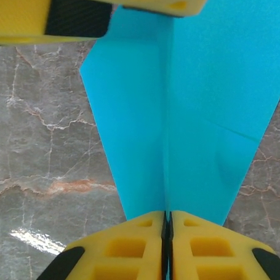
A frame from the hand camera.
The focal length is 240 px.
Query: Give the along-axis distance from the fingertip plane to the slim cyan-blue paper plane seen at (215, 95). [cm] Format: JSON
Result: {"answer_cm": 4.3}
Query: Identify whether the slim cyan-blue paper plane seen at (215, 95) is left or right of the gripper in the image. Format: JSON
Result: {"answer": "right"}
